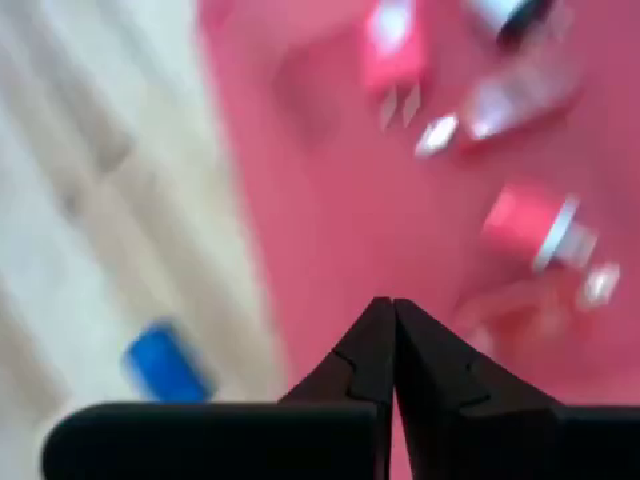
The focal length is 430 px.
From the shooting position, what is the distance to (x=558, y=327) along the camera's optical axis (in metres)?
0.22

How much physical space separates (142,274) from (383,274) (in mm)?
174

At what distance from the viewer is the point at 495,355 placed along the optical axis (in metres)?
0.23

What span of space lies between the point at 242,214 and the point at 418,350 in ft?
0.73

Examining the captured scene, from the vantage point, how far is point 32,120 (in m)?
0.34

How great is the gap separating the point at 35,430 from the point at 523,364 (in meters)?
0.37

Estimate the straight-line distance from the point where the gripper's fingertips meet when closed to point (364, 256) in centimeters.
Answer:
15.0

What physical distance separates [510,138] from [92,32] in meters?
0.29

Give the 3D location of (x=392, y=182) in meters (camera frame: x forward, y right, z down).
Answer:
(0.249, 0.042, -0.034)

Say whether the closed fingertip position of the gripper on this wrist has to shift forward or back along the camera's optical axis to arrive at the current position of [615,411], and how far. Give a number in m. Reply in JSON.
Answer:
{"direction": "back", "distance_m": 0.075}

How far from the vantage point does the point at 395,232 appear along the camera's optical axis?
0.25 m

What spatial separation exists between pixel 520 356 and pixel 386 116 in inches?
6.08

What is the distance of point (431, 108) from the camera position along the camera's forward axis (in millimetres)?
238

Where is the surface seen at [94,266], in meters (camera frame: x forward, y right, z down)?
(0.330, -0.166, 0.019)

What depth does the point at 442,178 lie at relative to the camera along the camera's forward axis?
239 millimetres

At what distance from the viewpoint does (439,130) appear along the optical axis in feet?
0.78

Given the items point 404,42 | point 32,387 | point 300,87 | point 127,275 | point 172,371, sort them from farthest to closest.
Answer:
point 32,387 → point 127,275 → point 172,371 → point 300,87 → point 404,42

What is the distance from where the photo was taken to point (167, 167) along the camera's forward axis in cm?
30.3

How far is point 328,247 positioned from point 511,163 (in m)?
0.11

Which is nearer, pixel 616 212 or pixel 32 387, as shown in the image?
pixel 616 212

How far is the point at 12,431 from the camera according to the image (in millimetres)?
370

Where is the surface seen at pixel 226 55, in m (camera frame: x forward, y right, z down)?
(0.282, -0.060, -0.118)

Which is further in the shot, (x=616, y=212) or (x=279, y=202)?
(x=279, y=202)

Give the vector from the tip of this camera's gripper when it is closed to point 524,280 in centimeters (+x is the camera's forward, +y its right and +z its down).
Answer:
(11.8, 9.2, 0.3)

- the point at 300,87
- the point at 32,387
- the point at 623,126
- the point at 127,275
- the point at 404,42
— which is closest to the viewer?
the point at 623,126

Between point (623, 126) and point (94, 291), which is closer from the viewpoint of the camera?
point (623, 126)

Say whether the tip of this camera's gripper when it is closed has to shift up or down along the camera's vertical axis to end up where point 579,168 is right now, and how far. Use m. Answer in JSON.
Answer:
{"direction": "up", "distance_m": 0.056}
